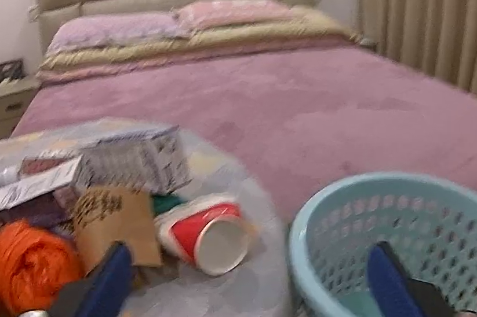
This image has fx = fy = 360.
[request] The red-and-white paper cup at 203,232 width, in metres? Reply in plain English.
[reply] The span of the red-and-white paper cup at 203,232 from edge to edge is 0.066 metres.
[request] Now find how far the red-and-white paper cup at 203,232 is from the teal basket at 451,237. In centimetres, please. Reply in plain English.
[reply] The 3D distance between the teal basket at 451,237 and the red-and-white paper cup at 203,232 comes to 33.0 centimetres.
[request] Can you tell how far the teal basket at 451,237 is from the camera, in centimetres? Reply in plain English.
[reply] The teal basket at 451,237 lies at roughly 40.7 centimetres from the camera.
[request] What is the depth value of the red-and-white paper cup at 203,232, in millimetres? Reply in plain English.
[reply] In camera coordinates, the red-and-white paper cup at 203,232 has a depth of 266 millimetres.
